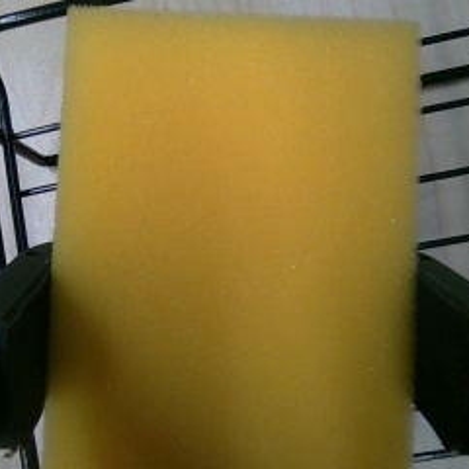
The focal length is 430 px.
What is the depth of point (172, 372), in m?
0.069
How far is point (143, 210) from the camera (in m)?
0.071
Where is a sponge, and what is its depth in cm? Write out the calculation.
Location: (233, 243)
Opposite edges: (54, 237), (414, 247)
Span in pixels = √((414 - 54)² + (247 - 237)²) = 360 px
True span ≈ 6.2 cm
Depth = focal length × true span / span in pixels = 430 × 6.2 / 360 = 7.4 cm
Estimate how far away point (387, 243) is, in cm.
7.1
